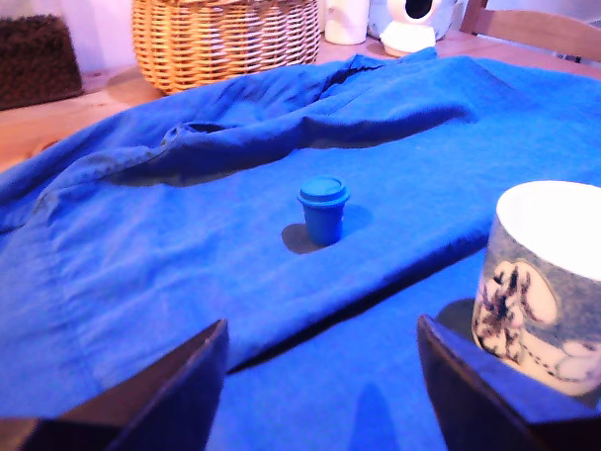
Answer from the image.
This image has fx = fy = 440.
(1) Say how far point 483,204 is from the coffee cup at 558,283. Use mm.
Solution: They're about 169 millimeters apart.
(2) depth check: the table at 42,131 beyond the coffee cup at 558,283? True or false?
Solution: True.
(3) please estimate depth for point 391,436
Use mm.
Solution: I'd say 202 millimeters.
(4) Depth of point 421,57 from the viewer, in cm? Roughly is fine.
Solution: It's roughly 59 centimeters from the lens.
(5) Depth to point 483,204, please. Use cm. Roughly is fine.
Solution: Roughly 35 centimeters from the viewpoint.
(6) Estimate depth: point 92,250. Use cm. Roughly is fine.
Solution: 30 centimeters, roughly.
